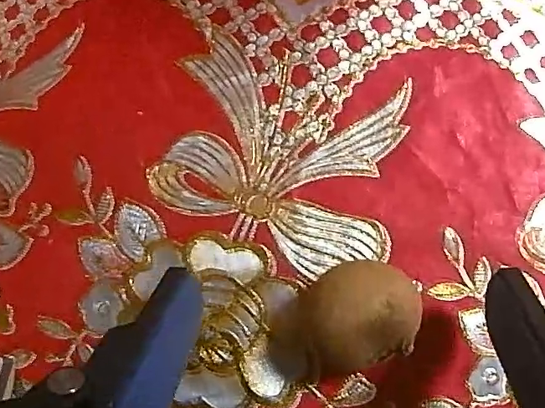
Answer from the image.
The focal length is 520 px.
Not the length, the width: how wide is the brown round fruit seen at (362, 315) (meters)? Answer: Best guess: 0.028 meters.
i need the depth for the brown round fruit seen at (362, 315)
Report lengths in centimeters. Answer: Around 10.7 centimeters.
